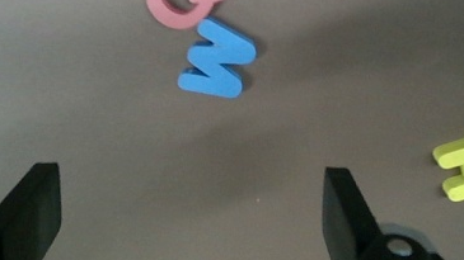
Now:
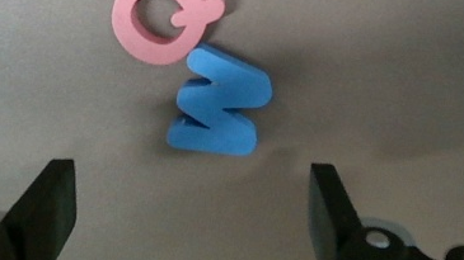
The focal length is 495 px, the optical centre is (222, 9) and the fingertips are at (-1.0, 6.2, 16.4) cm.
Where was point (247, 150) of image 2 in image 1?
[234, 94]
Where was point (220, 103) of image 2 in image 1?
[218, 59]
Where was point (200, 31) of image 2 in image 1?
[208, 7]
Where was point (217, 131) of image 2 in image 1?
[215, 80]
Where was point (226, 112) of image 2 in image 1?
[222, 66]
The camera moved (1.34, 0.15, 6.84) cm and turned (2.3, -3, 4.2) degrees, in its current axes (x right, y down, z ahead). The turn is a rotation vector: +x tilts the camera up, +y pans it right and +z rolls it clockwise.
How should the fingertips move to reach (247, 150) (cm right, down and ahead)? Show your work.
Match in image 1: (234, 94)
Lens distortion: small
With the camera's turn undone = (234, 94) rotated by (-2.3, 3, -4.2) degrees = (267, 113)
Disparity in y = 113 - 150 = -37 px
Pixels from centre = 113 - 9 = 104 px
Depth = (focal length × move down - pixels from centre × move ahead) / disparity = (495 × 0.15 - 104 × 6.84) / (-37) = (74.25 - 711.36) / (-37) = -637.11 / (-37) = 17.2 cm
Right of the camera = (x - centre x) × depth / focal length = (247 - 222) × 17.2 / 495 = 0.9 cm
Down from the camera = (y - centre y) × depth / focal length = (150 - 9) × 17.2 / 495 = 4.9 cm
From the fingertips = (right, down, depth) - fingertips = (0.9, 4.9, 17.2) - (-1.0, 6.2, 16.4) = (1.9, -1.3, 0.8) cm
Would closing now pinch that exact spot? maybe
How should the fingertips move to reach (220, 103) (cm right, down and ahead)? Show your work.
Match in image 1: (218, 59)
Lens distortion: small
With the camera's turn undone = (218, 59) rotated by (-2.3, 3, -4.2) degrees = (248, 78)
Disparity in x = 248 - 220 = 28 px
Pixels from centre = 248 - 222 = 26 px
Depth = (focal length × move right - pixels from centre × move ahead) / disparity = (495 × 1.34 - 26 × 6.84) / 28 = (663.3 - 177.84) / 28 = 485.46 / 28 = 17.3 cm
Right of the camera = (x - centre x) × depth / focal length = (220 - 222) × 17.3 / 495 = -0.1 cm
Down from the camera = (y - centre y) × depth / focal length = (103 - 9) × 17.3 / 495 = 3.3 cm
From the fingertips = (right, down, depth) - fingertips = (-0.1, 3.3, 17.3) - (-1.0, 6.2, 16.4) = (0.9, -2.9, 0.9) cm
Would closing now pinch that exact spot? no
